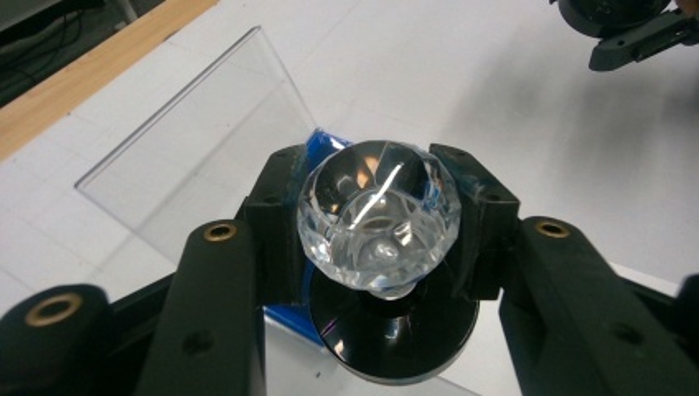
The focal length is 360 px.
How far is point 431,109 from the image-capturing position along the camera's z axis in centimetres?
30.2

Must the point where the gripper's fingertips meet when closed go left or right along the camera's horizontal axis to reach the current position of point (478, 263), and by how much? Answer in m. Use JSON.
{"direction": "right", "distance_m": 0.027}

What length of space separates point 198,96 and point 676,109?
36.5cm

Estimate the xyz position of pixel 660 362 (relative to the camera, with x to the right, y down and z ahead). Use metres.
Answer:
(0.042, 0.022, 0.048)

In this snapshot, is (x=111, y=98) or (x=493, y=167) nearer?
(x=493, y=167)

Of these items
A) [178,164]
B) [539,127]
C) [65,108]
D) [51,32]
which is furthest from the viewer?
[51,32]

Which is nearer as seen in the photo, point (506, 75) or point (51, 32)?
point (506, 75)

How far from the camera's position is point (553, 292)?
63 millimetres

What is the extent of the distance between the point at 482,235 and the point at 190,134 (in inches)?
6.82

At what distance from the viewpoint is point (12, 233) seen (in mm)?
251

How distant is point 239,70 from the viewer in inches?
8.51

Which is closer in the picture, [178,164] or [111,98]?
[178,164]

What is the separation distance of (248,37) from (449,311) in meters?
0.196

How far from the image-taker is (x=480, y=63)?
33.4 centimetres

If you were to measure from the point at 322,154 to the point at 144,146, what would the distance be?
11.6 cm

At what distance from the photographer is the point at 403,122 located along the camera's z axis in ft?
0.969

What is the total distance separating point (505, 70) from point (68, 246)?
0.377 m

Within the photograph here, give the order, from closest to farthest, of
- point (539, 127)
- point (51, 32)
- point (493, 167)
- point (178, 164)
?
point (178, 164), point (493, 167), point (539, 127), point (51, 32)

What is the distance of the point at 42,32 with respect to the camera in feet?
4.603

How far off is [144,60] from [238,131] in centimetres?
20.9

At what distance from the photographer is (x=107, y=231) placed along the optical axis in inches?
9.78

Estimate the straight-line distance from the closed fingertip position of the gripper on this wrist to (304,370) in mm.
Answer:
135

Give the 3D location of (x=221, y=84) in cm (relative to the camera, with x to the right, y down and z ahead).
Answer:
(-7.5, -6.7, 20.9)

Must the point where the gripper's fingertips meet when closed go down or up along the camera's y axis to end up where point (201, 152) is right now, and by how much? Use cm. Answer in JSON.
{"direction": "up", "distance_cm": 2.2}

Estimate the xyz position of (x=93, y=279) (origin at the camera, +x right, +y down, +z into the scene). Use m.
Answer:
(-0.166, 0.052, 0.229)

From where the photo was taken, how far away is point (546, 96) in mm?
305

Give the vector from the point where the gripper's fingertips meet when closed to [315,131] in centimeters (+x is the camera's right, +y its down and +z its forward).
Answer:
(-3.1, -4.6, 16.2)
